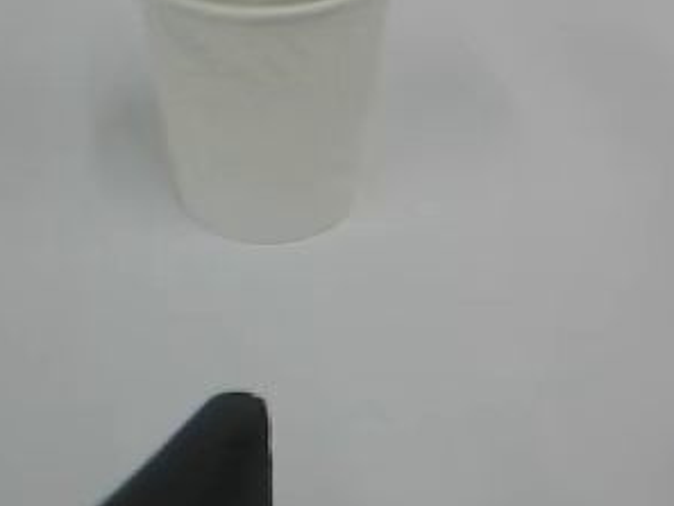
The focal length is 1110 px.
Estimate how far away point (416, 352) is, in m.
0.287
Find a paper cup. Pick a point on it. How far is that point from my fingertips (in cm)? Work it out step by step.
Where the fingertips would meet: pixel (479, 475), depth: about 12.0 cm
Paper cup: pixel (266, 48), depth: about 26.6 cm
Forward = object depth - fingertip depth = 26.6 - 12.0 = 14.6 cm
Right of the fingertips: about -4.8 cm
Down from the fingertips: about -6.3 cm
Straight-line distance = sqrt(forward^2 + right^2 + down^2) = sqrt(14.6^2 + (-4.8)^2 + (-6.3)^2) = 16.6 cm
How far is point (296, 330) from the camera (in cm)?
28.8
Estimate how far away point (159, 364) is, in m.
0.274
